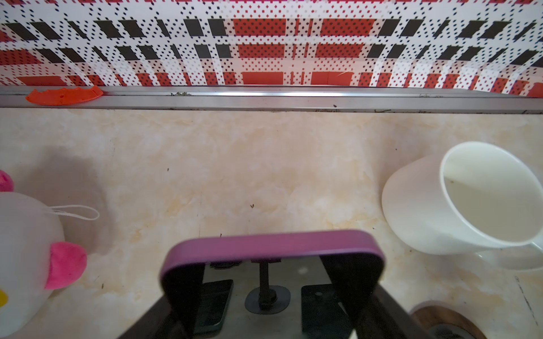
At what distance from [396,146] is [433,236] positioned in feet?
0.416

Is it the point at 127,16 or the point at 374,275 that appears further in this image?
the point at 127,16

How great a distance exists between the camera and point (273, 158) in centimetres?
25.5

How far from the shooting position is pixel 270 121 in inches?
10.80

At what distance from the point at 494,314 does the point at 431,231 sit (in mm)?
128

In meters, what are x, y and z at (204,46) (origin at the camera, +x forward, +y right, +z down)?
(0.274, -0.103, -0.163)

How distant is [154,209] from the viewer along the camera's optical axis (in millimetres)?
230

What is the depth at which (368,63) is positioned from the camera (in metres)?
0.301

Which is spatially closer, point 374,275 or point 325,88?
point 374,275

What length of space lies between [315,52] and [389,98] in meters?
0.143

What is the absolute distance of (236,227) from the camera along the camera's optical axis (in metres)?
0.224

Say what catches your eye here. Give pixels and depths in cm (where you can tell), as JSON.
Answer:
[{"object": "back wall", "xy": [264, 44], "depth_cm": 27.2}, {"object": "phone", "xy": [273, 243]}, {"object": "mug", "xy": [470, 199]}, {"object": "plush toy", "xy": [26, 249]}]

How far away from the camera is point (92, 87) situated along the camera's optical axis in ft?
1.030

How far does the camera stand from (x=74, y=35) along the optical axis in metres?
0.252

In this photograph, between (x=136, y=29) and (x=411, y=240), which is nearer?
(x=411, y=240)

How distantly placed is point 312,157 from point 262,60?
0.164m

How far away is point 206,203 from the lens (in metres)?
0.233

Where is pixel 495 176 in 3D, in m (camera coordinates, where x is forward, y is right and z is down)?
(0.172, 0.198, 0.008)
